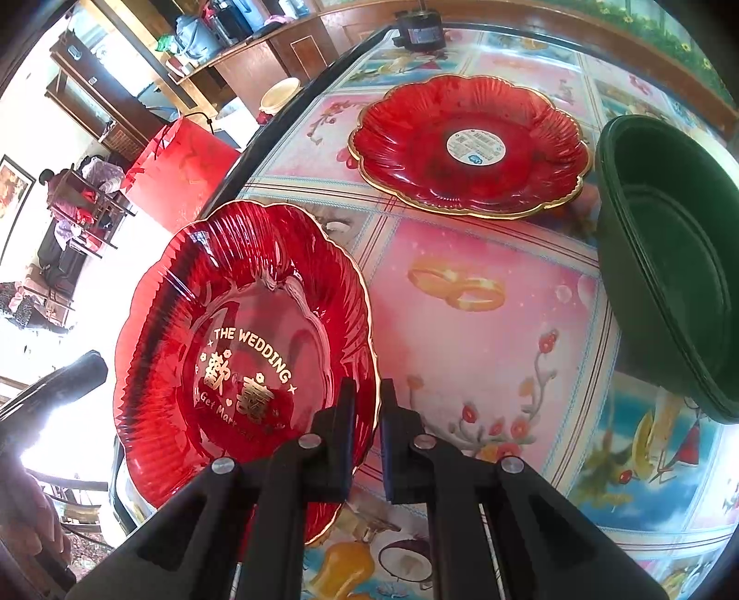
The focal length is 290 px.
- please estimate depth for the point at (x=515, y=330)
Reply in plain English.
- 13 centimeters or so.
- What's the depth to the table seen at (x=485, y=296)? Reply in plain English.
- About 14 centimeters.
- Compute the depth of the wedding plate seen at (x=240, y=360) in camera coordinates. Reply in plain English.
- The wedding plate seen at (x=240, y=360) sits about 17 centimeters away.
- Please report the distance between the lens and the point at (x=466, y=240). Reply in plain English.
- I'd estimate 15 centimeters.
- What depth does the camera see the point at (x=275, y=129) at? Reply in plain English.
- It's 25 centimeters away.
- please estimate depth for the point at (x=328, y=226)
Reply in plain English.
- Roughly 18 centimeters.
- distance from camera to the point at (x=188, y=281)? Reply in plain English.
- Roughly 18 centimeters from the viewpoint.
